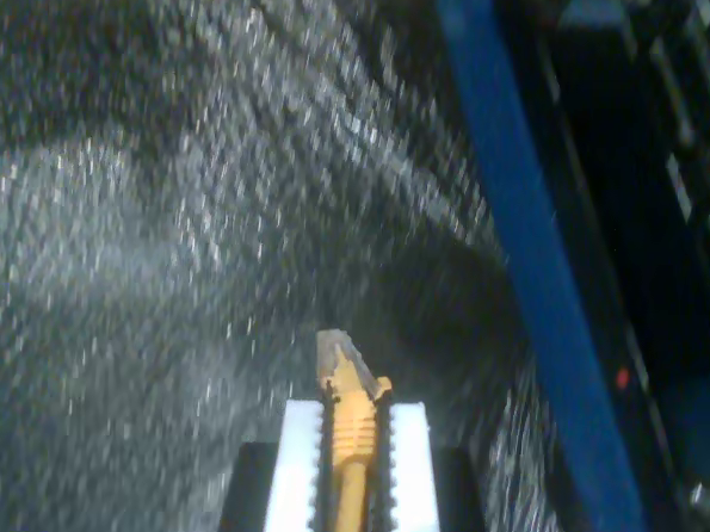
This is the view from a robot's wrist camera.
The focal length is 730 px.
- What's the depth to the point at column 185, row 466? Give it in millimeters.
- 404 millimeters
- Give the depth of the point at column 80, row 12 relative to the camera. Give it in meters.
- 0.432 meters
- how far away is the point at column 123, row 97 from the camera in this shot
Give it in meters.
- 0.431 meters
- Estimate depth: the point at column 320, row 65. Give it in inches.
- 18.6 inches
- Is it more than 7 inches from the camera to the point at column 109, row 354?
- yep
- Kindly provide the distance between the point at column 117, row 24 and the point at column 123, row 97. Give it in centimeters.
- 4.6 centimeters
